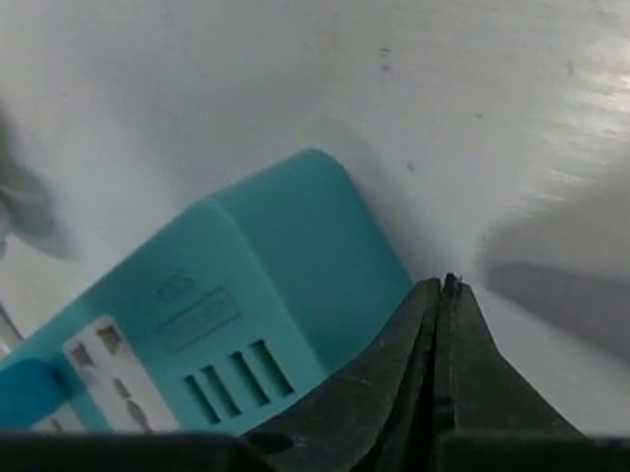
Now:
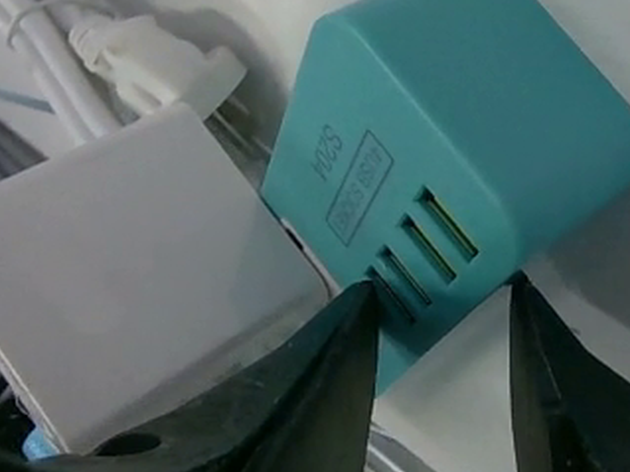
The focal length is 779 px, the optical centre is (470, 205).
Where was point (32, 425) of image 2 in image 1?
out of view
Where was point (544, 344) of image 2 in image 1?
on the gripper
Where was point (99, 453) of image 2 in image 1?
on the gripper
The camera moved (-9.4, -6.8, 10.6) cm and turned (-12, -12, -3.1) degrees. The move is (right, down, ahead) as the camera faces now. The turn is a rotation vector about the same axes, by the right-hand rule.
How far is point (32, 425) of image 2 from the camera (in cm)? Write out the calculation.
Match in image 1: out of view, so can't triangulate
Depth by eye ≈ 31.2 cm
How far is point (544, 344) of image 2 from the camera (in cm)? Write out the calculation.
Match in image 1: it moves with the camera, so can't triangulate
Depth by eye ≈ 10.9 cm
